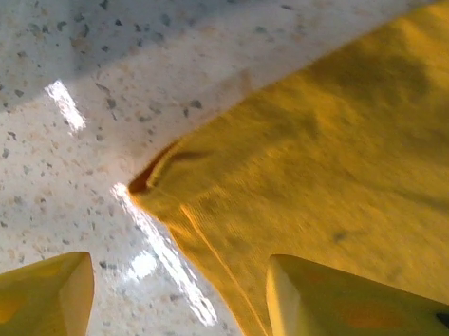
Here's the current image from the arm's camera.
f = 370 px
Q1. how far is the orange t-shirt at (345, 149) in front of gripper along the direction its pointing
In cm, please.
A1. 2.2 cm

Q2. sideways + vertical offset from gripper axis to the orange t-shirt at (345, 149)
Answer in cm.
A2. right by 4.5 cm, then up by 2.4 cm

